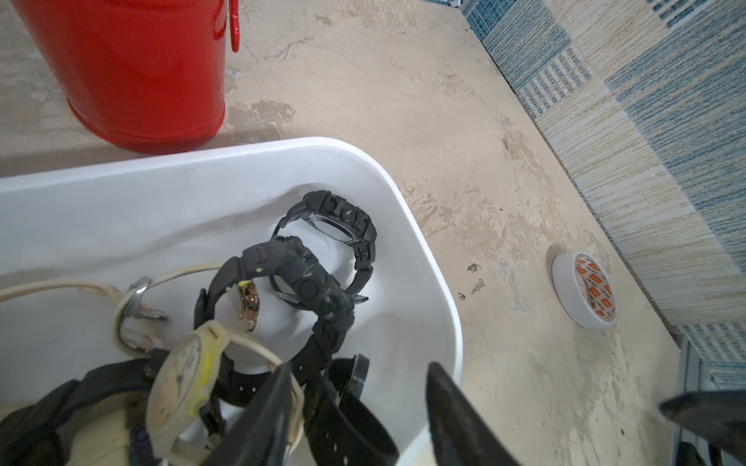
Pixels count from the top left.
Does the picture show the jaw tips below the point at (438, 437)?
Nope.
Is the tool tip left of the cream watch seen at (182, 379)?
Nope.
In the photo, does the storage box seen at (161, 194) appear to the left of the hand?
Yep.
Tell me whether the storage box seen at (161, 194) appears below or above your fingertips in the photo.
Above.
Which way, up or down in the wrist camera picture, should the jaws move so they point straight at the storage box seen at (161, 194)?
Up.
